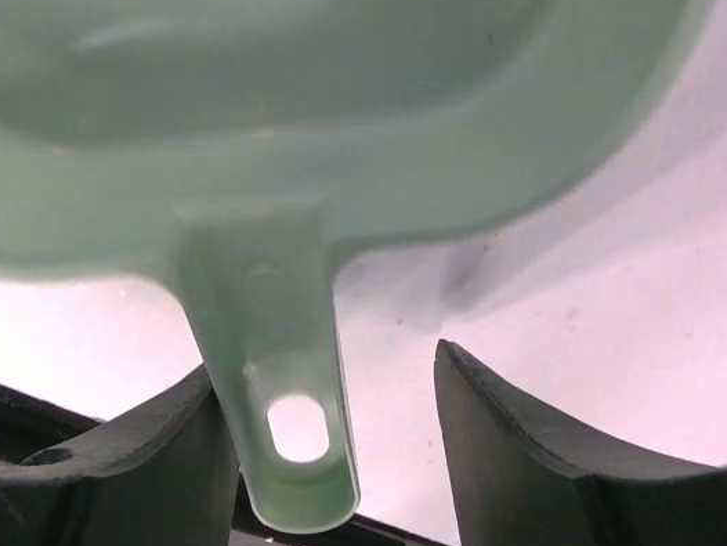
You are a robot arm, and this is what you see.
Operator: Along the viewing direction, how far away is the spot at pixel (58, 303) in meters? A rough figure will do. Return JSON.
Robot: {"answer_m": 0.14}
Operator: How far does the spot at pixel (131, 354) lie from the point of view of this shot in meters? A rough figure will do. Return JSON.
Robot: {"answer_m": 0.15}
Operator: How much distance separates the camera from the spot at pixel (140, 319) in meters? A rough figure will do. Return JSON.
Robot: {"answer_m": 0.14}
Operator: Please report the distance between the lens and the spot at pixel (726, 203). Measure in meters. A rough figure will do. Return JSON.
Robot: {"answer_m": 0.13}
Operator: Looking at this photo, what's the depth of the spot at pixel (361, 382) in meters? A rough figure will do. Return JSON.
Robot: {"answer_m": 0.17}
